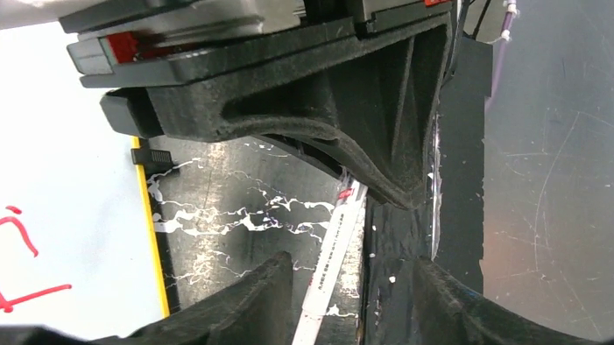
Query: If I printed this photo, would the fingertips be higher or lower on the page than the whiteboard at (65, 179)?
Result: Lower.
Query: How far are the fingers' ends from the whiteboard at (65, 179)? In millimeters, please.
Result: Around 223 millimeters.
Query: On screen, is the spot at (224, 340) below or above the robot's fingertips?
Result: Below.
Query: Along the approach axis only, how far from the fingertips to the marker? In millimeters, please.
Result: Around 18 millimeters.
